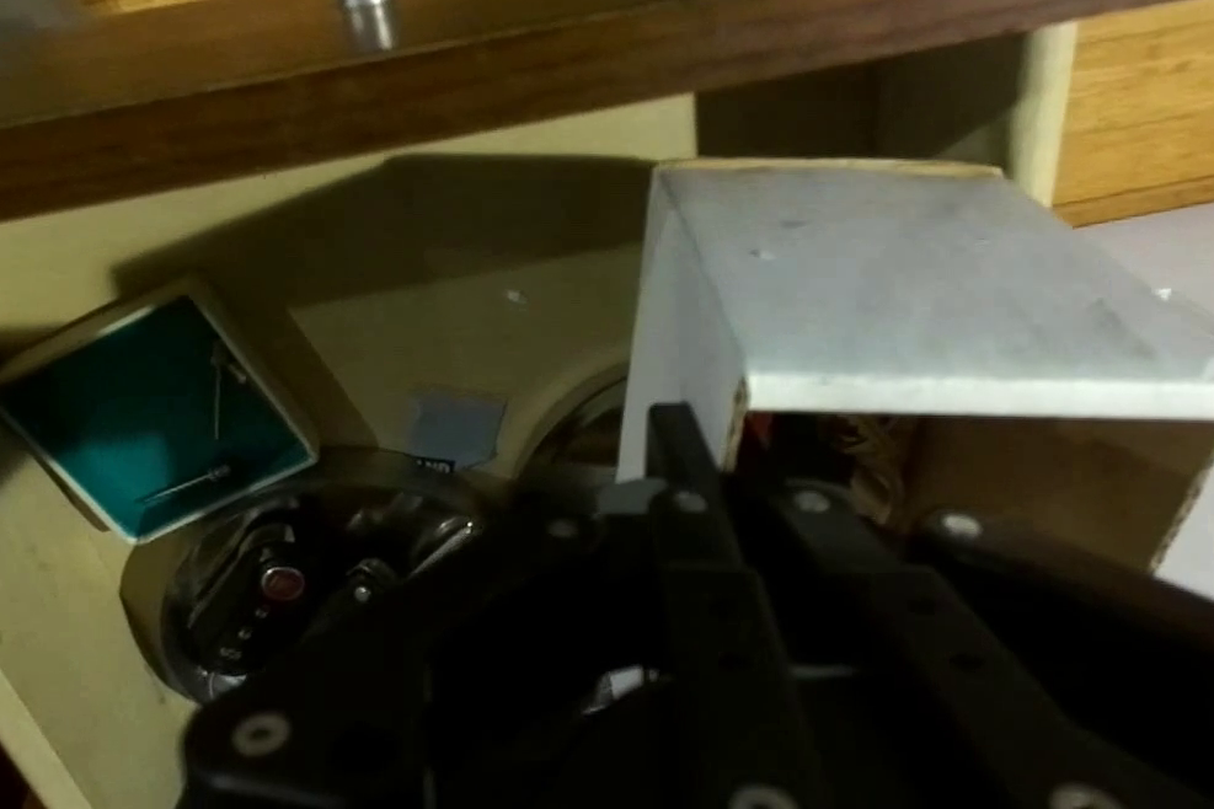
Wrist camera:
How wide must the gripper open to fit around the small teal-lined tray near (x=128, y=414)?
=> ~3.0 inches
